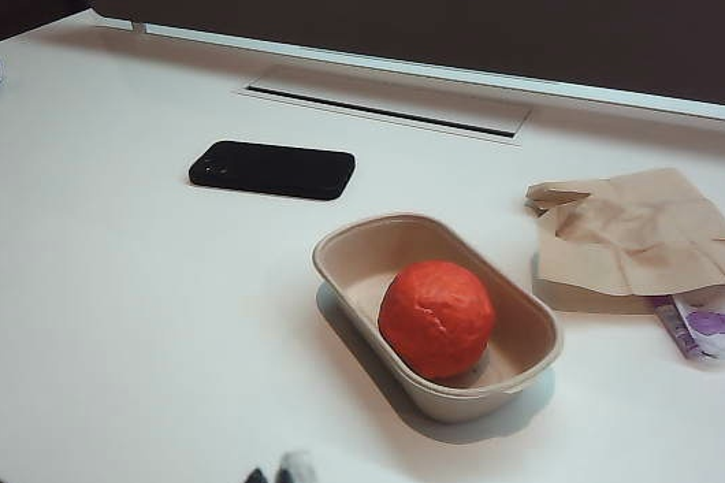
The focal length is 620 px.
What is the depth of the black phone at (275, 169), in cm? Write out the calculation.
Real span ≈ 16.9 cm
Edges: (194, 162), (349, 177)
Apparent span = √((349 − 194)² + (177 − 162)²) = 156 px
Depth = focal length × real span / apparent span = 620 × 16.9 / 156 = 67.2 cm
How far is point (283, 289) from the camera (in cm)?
50.1
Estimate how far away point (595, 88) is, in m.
0.79
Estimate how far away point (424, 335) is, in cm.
37.8
